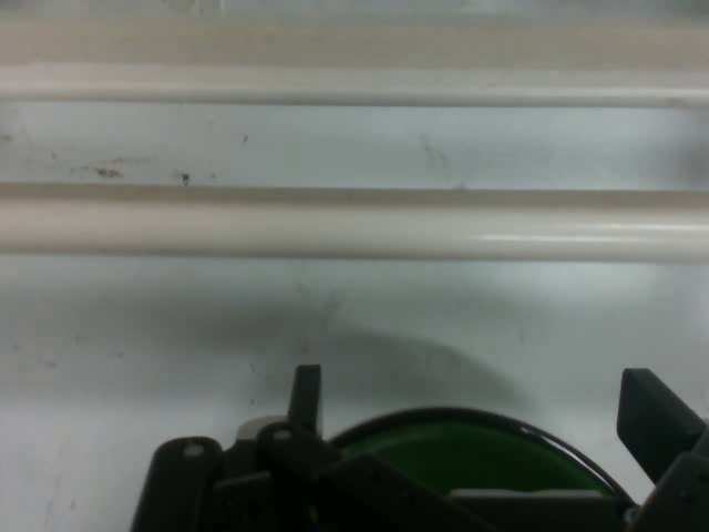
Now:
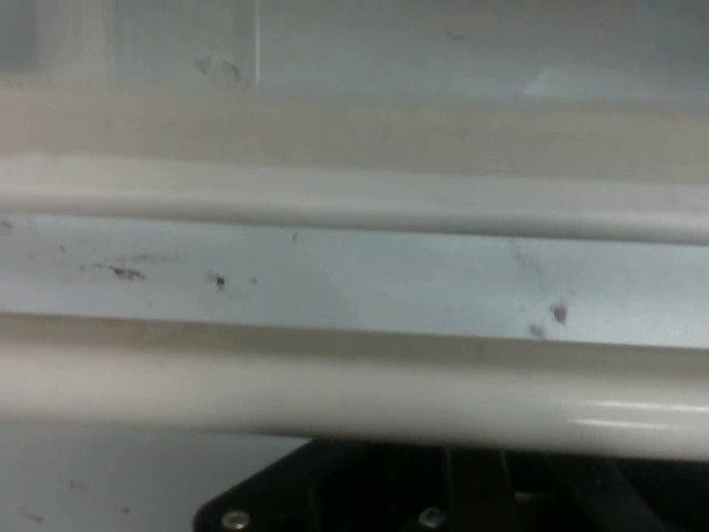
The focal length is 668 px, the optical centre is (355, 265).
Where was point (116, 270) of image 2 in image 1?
[100, 171]
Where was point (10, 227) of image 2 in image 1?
[7, 137]
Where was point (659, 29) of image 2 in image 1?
out of view
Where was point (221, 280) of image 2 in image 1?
[186, 177]
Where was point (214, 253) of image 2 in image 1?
[178, 152]
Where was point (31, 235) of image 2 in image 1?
[25, 143]
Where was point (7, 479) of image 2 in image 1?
[24, 337]
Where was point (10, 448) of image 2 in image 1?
[24, 313]
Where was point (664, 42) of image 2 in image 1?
out of view
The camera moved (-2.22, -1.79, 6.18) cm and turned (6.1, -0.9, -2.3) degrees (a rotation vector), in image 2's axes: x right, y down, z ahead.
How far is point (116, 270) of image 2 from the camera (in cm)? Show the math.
In image 1: (100, 171)
Lens distortion: small
Without the rotation = (100, 171) rotated by (-6.1, 0.9, 2.3) degrees = (117, 233)
Parallax in y = 233 - 270 = -37 px
Pixels from centre = 233 - 265 = -32 px
Depth = (focal length * move down - pixels from centre * move ahead) / parallax = (668 * (-1.79) - (-32) * 6.18) / (-37) = (-1195.72 - (-197.76)) / (-37) = -997.96 / (-37) = 27.0 cm
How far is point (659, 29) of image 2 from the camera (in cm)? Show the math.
In image 1: out of view, so can't triangulate
Depth by eye ≈ 29.1 cm
